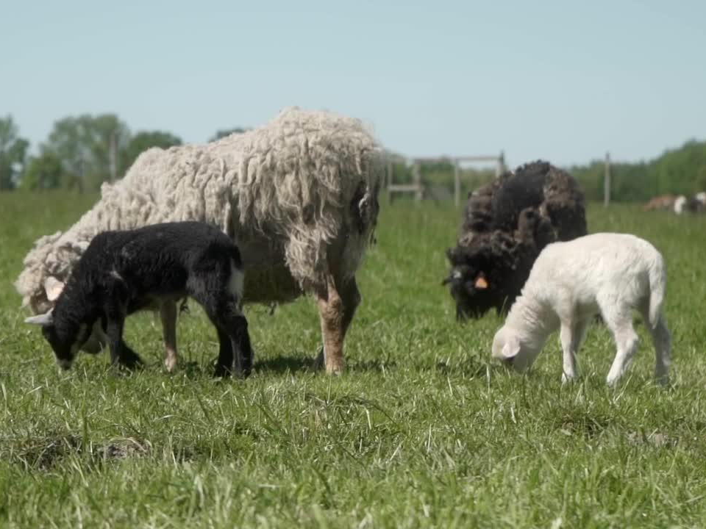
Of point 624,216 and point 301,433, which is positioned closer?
point 301,433

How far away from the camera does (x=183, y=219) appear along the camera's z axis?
6792 millimetres

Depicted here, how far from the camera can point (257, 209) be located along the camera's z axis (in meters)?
6.80

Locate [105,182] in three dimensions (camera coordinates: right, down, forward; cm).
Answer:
(-173, -57, 779)

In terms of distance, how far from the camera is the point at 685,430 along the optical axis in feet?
15.4

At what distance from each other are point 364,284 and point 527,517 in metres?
9.54

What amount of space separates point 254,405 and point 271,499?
5.08 feet

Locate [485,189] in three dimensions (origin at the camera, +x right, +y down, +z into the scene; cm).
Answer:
(126, -71, 1073)

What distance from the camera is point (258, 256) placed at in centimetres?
710

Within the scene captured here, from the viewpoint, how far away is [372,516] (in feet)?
9.94

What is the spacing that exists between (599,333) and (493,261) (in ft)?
5.79

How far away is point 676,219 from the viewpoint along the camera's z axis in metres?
21.1

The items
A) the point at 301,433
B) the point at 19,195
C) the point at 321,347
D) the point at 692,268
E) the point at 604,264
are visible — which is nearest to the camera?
the point at 301,433

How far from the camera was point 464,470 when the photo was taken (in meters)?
3.74

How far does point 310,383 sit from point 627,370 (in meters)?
1.93

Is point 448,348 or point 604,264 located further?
point 448,348

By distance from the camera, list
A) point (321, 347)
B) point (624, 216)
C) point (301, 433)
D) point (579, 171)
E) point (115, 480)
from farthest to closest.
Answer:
point (579, 171) → point (624, 216) → point (321, 347) → point (301, 433) → point (115, 480)

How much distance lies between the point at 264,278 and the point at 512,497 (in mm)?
4248

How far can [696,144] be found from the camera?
68155 millimetres

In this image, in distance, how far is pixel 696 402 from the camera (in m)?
5.35

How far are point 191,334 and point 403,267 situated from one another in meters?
5.87

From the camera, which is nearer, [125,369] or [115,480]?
[115,480]

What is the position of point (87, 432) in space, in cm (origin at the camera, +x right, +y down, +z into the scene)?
(-98, 62, 413)
